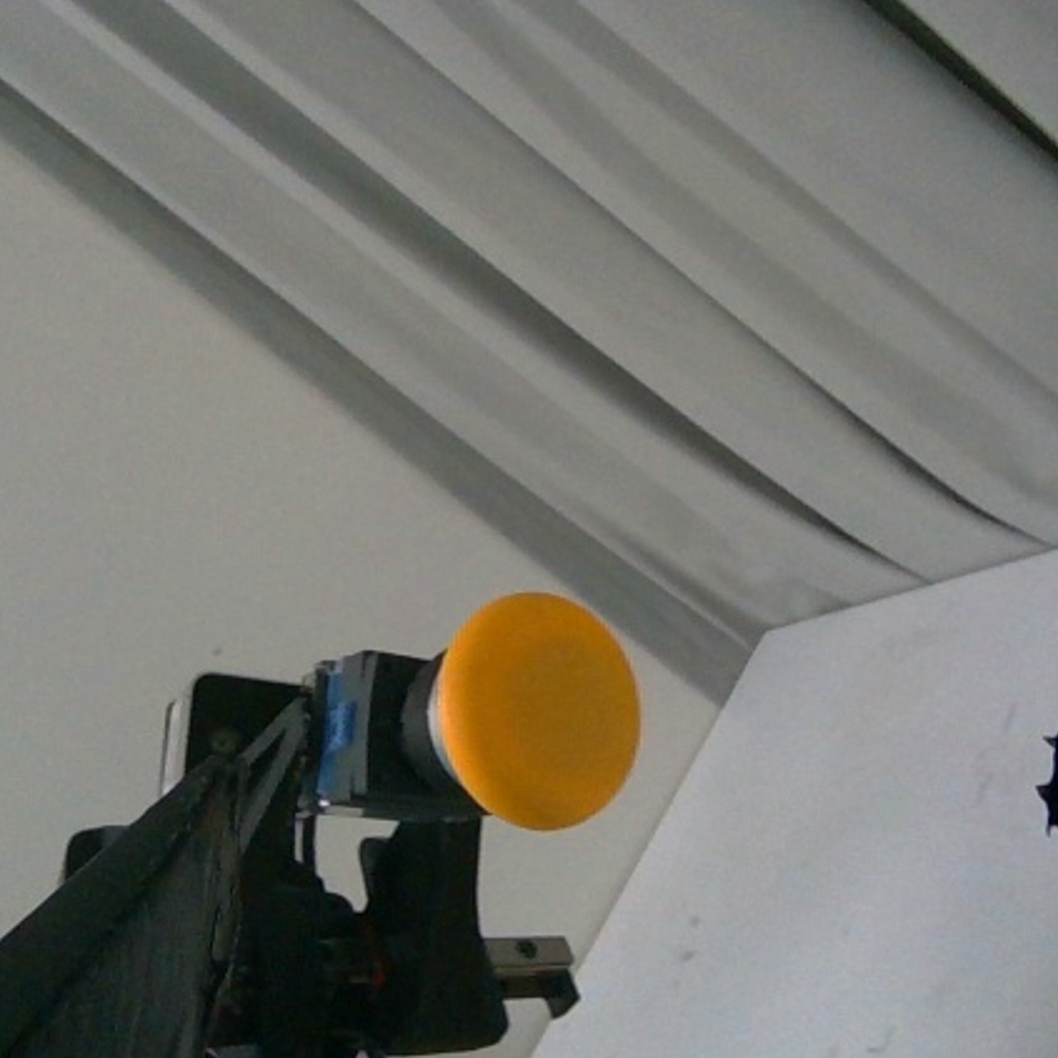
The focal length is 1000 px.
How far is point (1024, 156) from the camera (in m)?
0.436
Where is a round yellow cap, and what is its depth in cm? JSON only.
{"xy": [539, 714], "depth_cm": 14.3}
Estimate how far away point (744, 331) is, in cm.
62.5
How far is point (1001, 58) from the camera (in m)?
0.389
